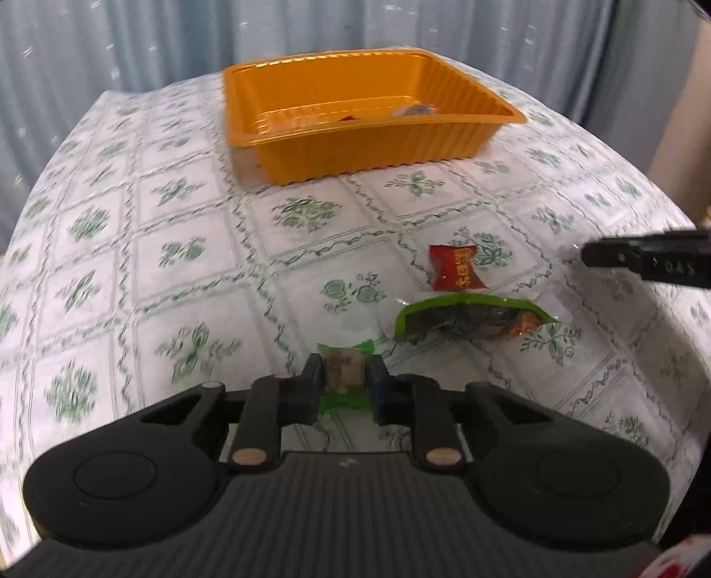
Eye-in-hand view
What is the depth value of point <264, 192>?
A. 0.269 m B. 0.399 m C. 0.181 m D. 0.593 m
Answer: A.
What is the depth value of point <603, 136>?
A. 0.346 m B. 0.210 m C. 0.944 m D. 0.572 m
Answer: C.
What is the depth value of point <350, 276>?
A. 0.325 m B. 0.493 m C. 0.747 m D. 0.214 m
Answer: D.
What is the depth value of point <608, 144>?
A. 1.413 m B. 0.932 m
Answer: B.
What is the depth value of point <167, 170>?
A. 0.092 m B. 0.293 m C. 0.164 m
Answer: B.
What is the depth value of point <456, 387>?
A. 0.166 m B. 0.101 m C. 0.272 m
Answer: A.
